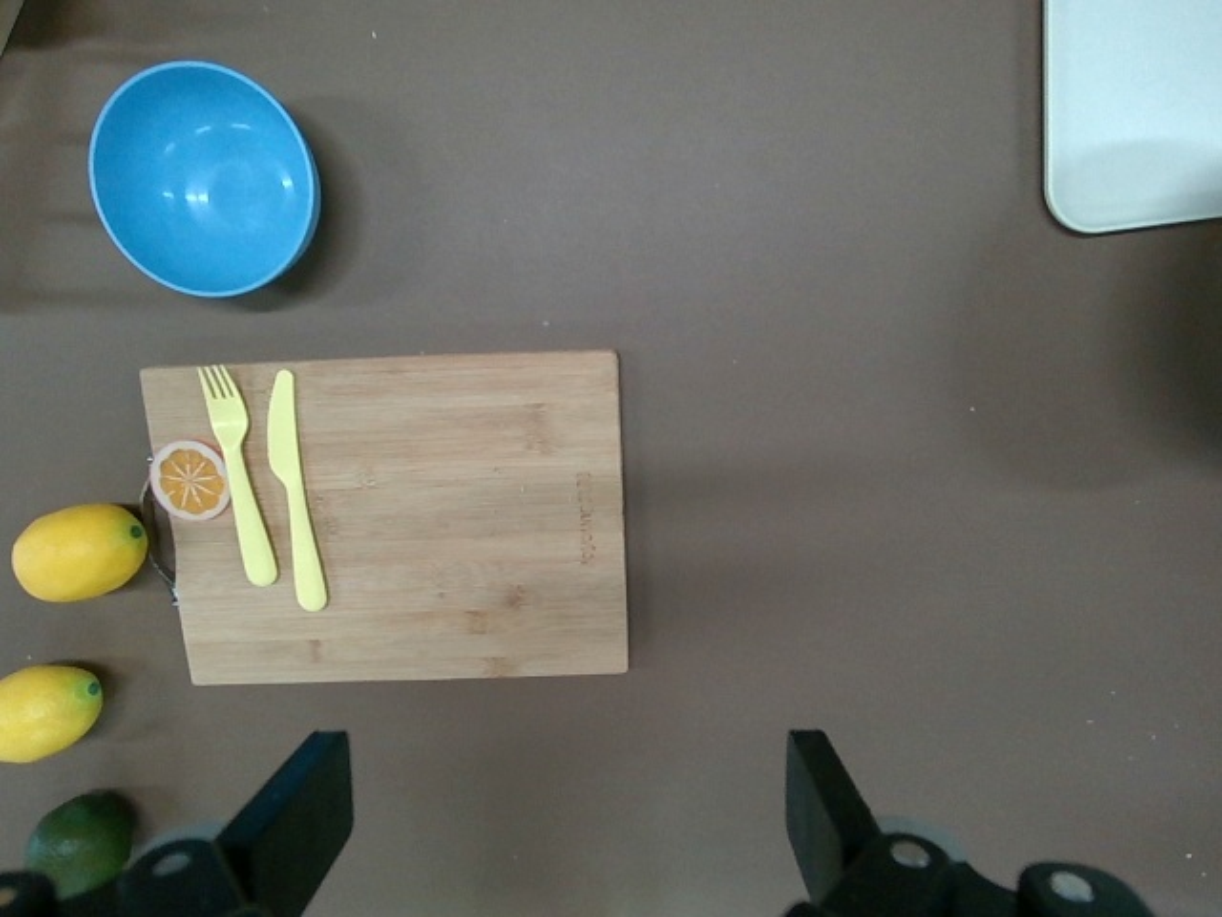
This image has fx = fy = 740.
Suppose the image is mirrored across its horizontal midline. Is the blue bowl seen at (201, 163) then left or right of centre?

left

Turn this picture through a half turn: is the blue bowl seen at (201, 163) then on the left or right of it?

right

